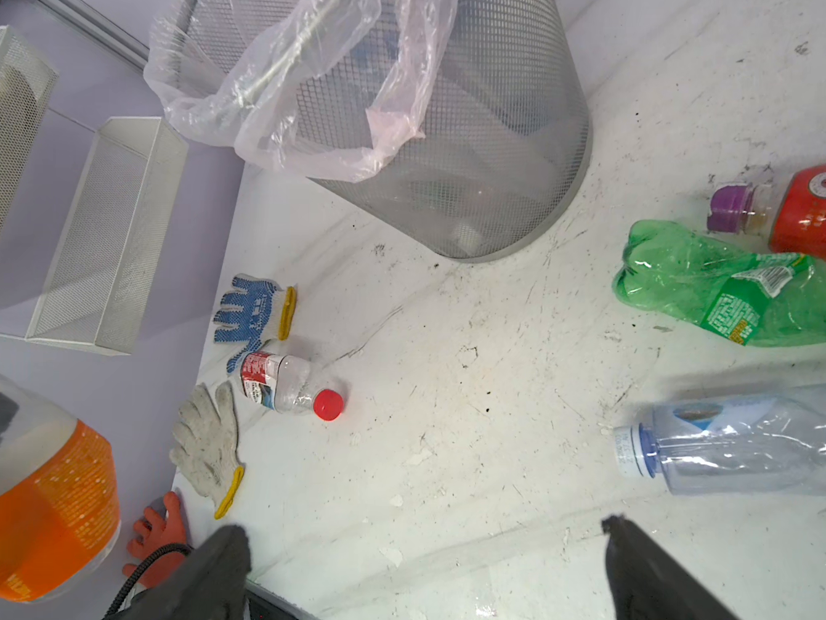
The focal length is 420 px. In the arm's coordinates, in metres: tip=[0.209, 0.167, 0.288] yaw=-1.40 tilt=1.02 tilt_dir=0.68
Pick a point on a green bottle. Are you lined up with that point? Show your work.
Green bottle: pixel (732, 288)
Going straight down, the gripper lands at: (653, 498)
Error right in the picture ≈ 0.076 m
Error up in the picture ≈ 0.122 m
Picture right, in the arm's axes = (cos(yaw), sin(yaw)) = (cos(-1.40), sin(-1.40)) = (0.170, -0.985)
Picture up, in the arm's axes = (-sin(yaw), cos(yaw)) = (0.985, 0.170)
Move = error right * picture right + error up * picture up = 0.076 * (0.170, -0.985) + 0.122 * (0.985, 0.170) = (0.133, -0.054) m
Target = tip + move = (0.209, 0.167) + (0.133, -0.054) = (0.342, 0.113) m
Distance to move = sqrt(0.133^2 + (-0.054)^2) = 0.144 m
Lined up (within 0.02 m)? 0.144 >= 0.02, so no
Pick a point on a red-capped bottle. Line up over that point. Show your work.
Red-capped bottle: pixel (291, 384)
Going straight down, the gripper lands at: (653, 498)
Error right in the picture ≈ -0.369 m
Error up in the picture ≈ 0.115 m
Picture right, in the arm's axes = (cos(yaw), sin(yaw)) = (cos(-1.40), sin(-1.40)) = (0.170, -0.985)
Picture up, in the arm's axes = (-sin(yaw), cos(yaw)) = (0.985, 0.170)
Move = error right * picture right + error up * picture up = -0.369 * (0.170, -0.985) + 0.115 * (0.985, 0.170) = (0.051, 0.383) m
Target = tip + move = (0.209, 0.167) + (0.051, 0.383) = (0.260, 0.550) m
Distance to move = sqrt(0.051^2 + 0.383^2) = 0.386 m
Lined up already (within 0.02 m)? 0.386 >= 0.02, so no
